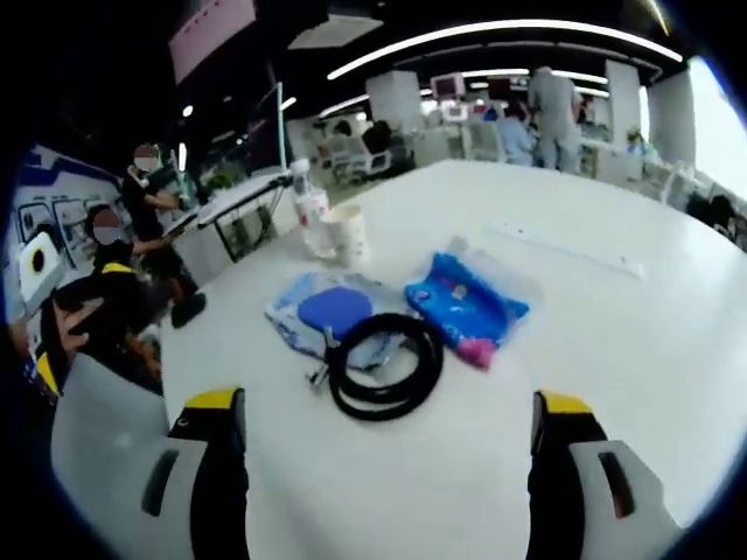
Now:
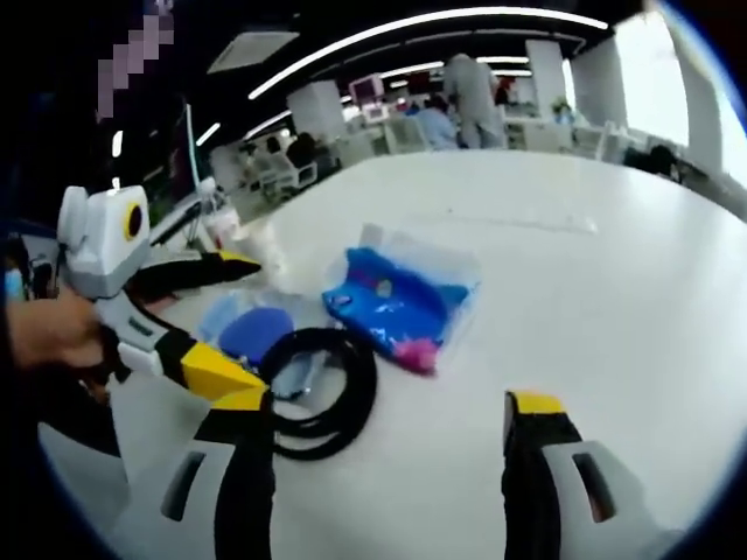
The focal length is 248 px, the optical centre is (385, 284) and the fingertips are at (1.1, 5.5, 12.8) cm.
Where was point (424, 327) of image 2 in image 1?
[487, 330]
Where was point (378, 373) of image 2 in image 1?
[444, 361]
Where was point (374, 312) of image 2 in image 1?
[447, 310]
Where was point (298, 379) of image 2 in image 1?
[374, 354]
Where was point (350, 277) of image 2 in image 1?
[431, 276]
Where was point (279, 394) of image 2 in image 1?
[355, 365]
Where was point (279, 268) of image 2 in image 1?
[361, 255]
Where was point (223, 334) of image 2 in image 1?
[302, 305]
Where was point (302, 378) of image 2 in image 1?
[379, 354]
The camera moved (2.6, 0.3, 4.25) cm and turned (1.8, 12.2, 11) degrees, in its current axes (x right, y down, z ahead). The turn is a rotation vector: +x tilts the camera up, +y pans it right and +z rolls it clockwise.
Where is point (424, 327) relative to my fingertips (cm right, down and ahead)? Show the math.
Match in image 1: (487, 330)
Lens distortion: too large to triangulate
Estimated depth ≈ 18.9 cm
Right of the camera = (x - centre x) · depth / focal length = (424 - 385) · 18.9 / 248 = 3.0 cm
Down from the camera = (y - centre y) · depth / focal length = (327 - 284) · 18.9 / 248 = 3.3 cm
From the fingertips = (right, down, depth) - fingertips = (3.0, 3.3, 18.9) - (1.1, 5.5, 12.8) = (1.9, -2.2, 6.1) cm
Is that point where the fingertips would close? no
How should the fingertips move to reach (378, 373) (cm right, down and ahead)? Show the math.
Match in image 1: (444, 361)
Lens distortion: too large to triangulate
Estimated depth ≈ 18.5 cm
Right of the camera ≈ -0.5 cm
Down from the camera ≈ 7.0 cm
From the fingertips = (right, down, depth) - fingertips = (-0.5, 7.0, 18.5) - (1.1, 5.5, 12.8) = (-1.6, 1.5, 5.7) cm
Is that point where the fingertips would close? no
